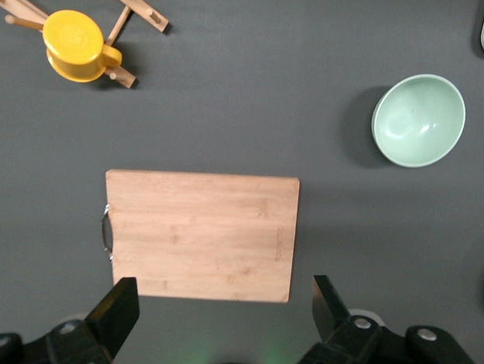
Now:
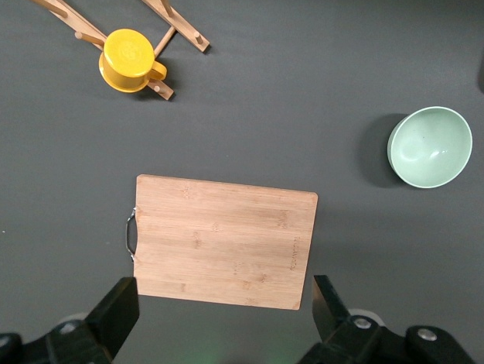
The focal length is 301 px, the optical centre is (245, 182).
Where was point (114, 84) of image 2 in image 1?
[66, 74]
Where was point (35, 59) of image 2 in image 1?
out of view
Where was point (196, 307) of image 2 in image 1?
[181, 303]
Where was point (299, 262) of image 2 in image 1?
[284, 252]
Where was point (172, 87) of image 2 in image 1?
[134, 74]
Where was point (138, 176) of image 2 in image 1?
[107, 172]
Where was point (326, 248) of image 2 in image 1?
[313, 237]
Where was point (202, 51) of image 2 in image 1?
[161, 31]
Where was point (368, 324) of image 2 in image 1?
on the gripper
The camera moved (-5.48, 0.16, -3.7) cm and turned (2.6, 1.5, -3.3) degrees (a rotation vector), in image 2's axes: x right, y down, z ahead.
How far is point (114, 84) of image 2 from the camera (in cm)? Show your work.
Match in image 1: (66, 74)
Lens distortion: small
Without the rotation = (66, 74) rotated by (-2.6, -1.5, 3.3) degrees = (64, 77)
Disparity in x = 64 − 114 = -50 px
Pixels from centre = 64 − 245 = -181 px
Depth = (focal length × move right − pixels from centre × move ahead) / disparity = (301 × (-5.48) − (-181) × (-3.7)) / (-50) = (-1649.48 − 669.7) / (-50) = -2319.18 / (-50) = 46.4 cm
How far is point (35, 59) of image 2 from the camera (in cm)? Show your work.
Match in image 1: out of view, so can't triangulate
Depth ≈ 50.8 cm
